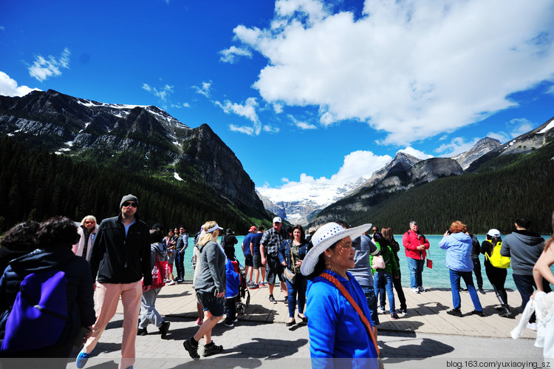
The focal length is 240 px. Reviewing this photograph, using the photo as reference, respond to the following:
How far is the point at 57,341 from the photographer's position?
2439 millimetres

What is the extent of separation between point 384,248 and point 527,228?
3216 millimetres

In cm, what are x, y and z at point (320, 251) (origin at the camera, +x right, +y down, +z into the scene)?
(39, 60, 212)

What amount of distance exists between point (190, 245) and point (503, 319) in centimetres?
4730

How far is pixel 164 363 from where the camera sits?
4117mm

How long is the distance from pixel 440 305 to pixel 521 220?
364cm

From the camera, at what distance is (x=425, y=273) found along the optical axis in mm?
18078

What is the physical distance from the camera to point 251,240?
1003cm

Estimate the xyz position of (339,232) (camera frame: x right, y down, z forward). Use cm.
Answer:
(57, 44, 213)

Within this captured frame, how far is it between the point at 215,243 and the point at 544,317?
4833mm

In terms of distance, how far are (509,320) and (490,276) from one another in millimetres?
1607

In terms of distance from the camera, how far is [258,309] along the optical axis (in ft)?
23.8

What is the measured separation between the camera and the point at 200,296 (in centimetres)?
461

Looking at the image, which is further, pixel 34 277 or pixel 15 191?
pixel 15 191

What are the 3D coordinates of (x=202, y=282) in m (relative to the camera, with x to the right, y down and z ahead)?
(-1.48, 1.93, 4.66)

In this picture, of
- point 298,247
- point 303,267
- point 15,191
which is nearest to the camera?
point 303,267

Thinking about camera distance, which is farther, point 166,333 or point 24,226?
point 166,333

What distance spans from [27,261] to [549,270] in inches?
239

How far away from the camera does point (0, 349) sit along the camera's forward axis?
224 cm

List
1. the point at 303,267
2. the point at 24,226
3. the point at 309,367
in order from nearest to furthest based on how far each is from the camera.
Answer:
the point at 303,267 → the point at 24,226 → the point at 309,367

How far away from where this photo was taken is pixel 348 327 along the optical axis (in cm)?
183

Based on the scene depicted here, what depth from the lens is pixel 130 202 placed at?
13.8ft

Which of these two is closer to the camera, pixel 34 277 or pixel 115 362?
pixel 34 277
